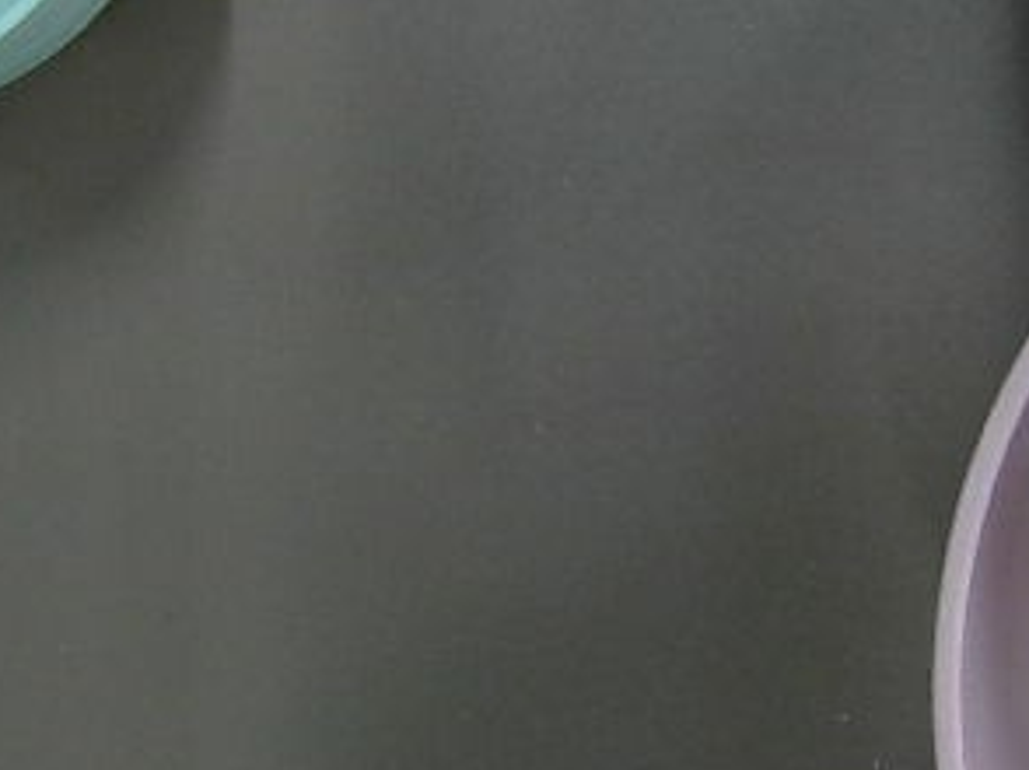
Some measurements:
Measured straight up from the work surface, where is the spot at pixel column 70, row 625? 0 mm
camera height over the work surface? 329 mm
